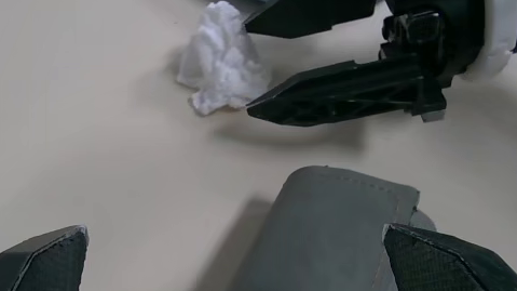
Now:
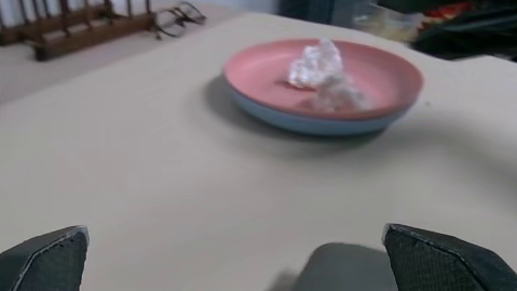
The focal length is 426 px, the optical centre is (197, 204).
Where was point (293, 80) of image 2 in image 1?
out of view
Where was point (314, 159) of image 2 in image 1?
[297, 42]
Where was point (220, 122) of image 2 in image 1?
out of view
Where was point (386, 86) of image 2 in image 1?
out of view
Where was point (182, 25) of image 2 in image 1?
out of view
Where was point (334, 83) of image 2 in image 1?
out of view
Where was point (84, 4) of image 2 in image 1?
out of view
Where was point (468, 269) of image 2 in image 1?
on the gripper
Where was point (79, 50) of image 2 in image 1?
out of view
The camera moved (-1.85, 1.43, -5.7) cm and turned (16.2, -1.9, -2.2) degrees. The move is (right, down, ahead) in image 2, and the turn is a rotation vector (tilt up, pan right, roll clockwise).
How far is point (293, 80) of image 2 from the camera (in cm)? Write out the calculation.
Match in image 1: out of view, so can't triangulate
Depth ≈ 43.8 cm
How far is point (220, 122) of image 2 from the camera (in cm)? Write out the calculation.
Match in image 1: out of view, so can't triangulate
Depth ≈ 39.8 cm
